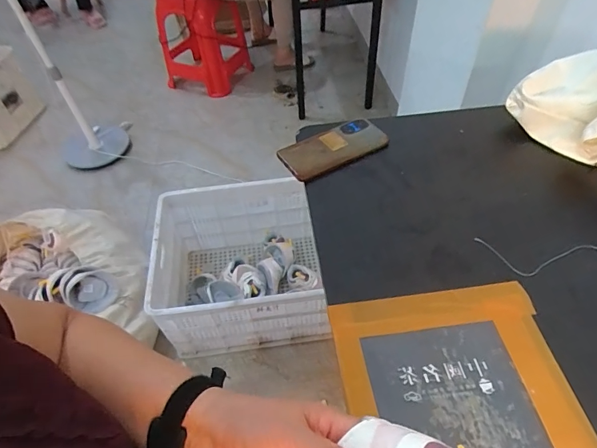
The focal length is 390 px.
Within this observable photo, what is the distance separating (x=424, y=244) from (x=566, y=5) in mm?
724

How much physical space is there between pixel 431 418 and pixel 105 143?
72.87 inches

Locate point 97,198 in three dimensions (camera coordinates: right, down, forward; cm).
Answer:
(-87.8, -11.4, 169.1)

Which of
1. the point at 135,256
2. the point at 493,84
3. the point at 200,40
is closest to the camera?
the point at 493,84

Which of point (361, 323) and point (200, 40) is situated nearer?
point (361, 323)

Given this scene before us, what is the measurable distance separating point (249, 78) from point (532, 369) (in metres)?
2.155

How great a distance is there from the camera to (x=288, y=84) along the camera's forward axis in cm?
209.6

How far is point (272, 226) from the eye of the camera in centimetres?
135.9

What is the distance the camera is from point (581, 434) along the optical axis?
1.116 ft

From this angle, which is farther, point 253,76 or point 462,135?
point 253,76

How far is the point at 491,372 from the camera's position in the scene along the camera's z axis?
37.6 cm

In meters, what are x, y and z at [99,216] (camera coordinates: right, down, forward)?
(-0.639, -0.023, 1.242)

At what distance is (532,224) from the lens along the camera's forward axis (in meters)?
0.501

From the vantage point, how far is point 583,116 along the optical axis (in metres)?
0.557

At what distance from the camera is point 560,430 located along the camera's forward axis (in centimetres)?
34.1

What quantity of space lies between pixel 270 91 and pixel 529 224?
178.4 cm

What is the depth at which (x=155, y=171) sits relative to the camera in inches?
66.84

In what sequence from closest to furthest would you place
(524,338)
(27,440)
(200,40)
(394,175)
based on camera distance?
(27,440), (524,338), (394,175), (200,40)

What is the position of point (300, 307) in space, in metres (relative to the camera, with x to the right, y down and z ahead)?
(0.005, 0.221, 1.022)

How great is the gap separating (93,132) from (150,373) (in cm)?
177.1

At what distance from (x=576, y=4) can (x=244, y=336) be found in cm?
110.5

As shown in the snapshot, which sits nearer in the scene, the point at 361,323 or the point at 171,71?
the point at 361,323

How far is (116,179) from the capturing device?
1.702 m
